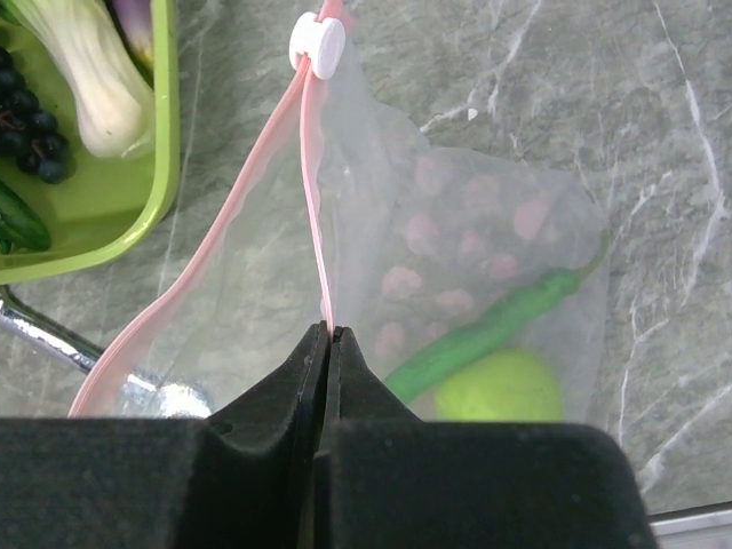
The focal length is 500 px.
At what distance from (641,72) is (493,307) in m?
0.200

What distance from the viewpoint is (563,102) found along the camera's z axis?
36.2 centimetres

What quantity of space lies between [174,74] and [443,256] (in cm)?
21.4

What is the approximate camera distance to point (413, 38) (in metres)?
0.360

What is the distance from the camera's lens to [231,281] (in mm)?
367

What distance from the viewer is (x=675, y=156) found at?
1.193 feet

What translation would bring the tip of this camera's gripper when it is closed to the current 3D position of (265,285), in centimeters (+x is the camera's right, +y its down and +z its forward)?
(-6.4, -1.0, 21.8)

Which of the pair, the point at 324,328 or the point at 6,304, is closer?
the point at 324,328

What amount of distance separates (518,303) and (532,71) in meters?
0.169

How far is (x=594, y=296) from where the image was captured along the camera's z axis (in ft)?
1.207

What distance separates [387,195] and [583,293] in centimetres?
16.1

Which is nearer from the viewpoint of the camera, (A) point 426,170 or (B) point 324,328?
(B) point 324,328

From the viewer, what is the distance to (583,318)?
36.8 cm

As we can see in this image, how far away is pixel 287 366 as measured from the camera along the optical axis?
10.6cm

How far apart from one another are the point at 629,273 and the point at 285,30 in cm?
30.9

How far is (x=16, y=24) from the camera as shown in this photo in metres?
0.345

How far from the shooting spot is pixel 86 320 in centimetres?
36.9

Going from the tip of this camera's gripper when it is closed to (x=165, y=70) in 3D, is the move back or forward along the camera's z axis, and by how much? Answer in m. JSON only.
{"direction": "forward", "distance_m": 0.133}

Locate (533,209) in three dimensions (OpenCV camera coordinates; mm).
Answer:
(122, -47, 365)

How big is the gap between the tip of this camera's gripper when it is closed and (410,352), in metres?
0.224

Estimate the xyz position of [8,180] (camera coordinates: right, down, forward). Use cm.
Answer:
(-26.6, -7.0, 35.7)

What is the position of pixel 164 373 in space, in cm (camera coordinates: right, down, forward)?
(-15.3, 7.5, 37.0)

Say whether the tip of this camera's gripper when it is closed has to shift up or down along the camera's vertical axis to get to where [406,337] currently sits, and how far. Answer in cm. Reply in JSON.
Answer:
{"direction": "down", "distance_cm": 2.8}
